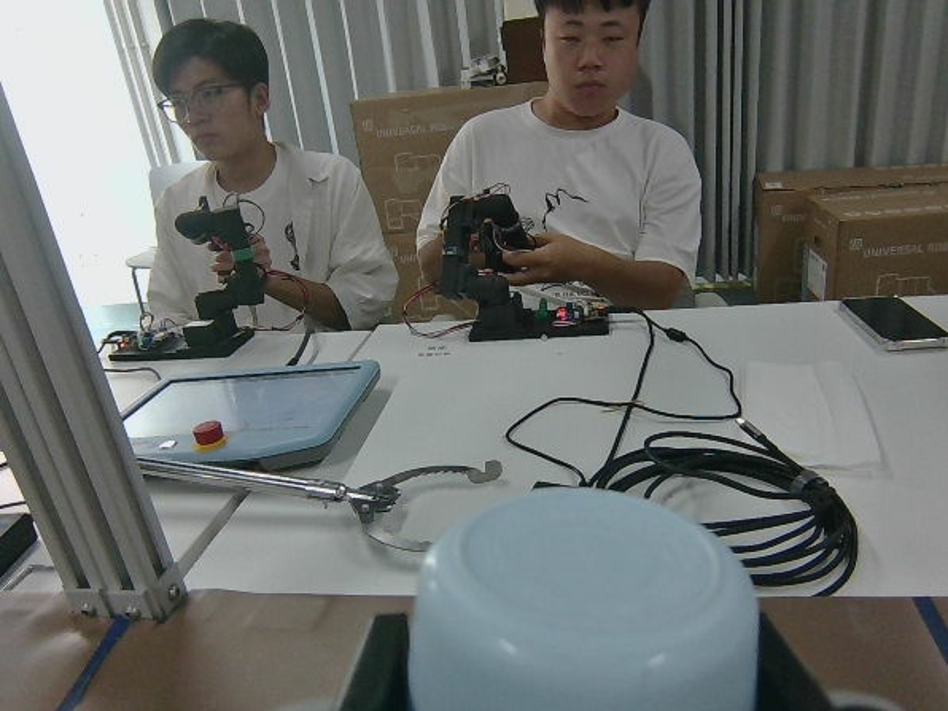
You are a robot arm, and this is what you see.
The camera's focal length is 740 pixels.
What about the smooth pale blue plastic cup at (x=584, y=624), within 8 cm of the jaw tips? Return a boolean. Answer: True
